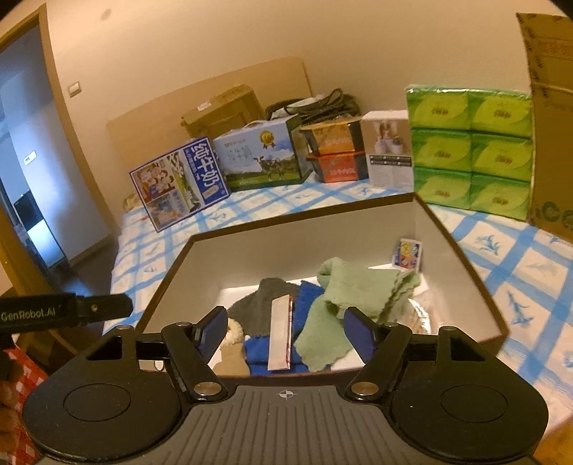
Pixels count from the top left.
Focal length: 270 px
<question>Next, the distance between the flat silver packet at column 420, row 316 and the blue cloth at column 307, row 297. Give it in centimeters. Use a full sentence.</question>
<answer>The direct distance between the flat silver packet at column 420, row 316 and the blue cloth at column 307, row 297 works out to 13.8 centimeters.</answer>
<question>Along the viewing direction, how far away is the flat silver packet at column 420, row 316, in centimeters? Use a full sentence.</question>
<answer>The camera sees the flat silver packet at column 420, row 316 at a depth of 27.3 centimeters.</answer>
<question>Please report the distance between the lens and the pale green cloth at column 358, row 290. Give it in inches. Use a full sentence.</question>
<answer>From the lens, the pale green cloth at column 358, row 290 is about 11.6 inches away.</answer>
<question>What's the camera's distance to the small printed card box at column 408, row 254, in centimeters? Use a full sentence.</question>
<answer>Relative to the camera, the small printed card box at column 408, row 254 sits at a depth of 36.4 centimeters.</answer>
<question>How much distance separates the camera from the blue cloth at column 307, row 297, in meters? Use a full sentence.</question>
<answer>The estimated depth of the blue cloth at column 307, row 297 from the camera is 0.318 meters.</answer>
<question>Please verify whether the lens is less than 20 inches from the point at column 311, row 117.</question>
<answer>Nope.</answer>
